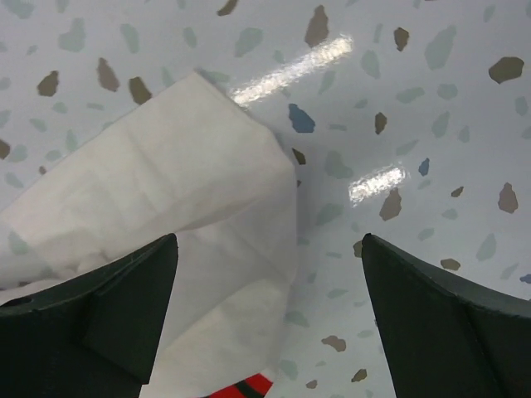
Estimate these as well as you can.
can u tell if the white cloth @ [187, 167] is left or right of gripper Left!
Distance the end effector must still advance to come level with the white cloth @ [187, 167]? Approximately 7.6 centimetres.
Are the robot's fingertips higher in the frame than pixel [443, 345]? Yes.
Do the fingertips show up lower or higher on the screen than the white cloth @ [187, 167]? Lower.
